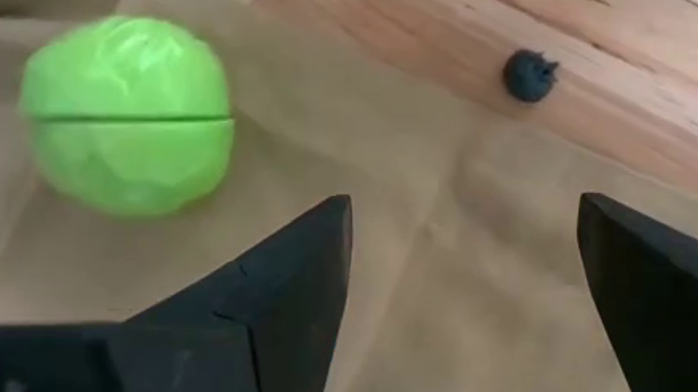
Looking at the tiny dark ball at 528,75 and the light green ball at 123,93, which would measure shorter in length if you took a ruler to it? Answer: The tiny dark ball
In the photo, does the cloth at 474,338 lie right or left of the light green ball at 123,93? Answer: Right
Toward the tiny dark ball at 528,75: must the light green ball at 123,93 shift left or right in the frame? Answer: Right
